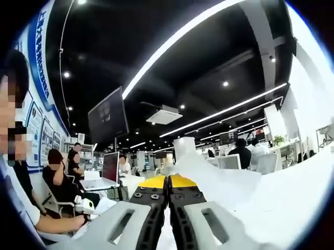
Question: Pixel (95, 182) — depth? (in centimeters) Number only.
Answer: 64.7

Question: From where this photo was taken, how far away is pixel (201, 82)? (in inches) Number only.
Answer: 105.4

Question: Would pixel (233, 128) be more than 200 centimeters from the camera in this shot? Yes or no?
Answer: yes

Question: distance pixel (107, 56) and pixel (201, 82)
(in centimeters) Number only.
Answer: 236.1

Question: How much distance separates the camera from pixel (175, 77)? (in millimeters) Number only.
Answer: 2509

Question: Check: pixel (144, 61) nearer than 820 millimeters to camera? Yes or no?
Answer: no

